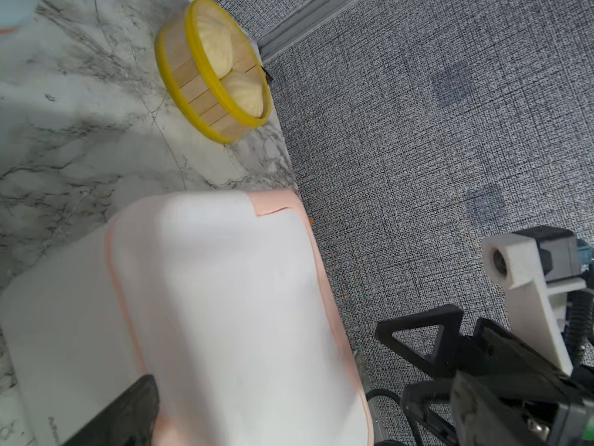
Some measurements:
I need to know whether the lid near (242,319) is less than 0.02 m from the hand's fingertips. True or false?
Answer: False.
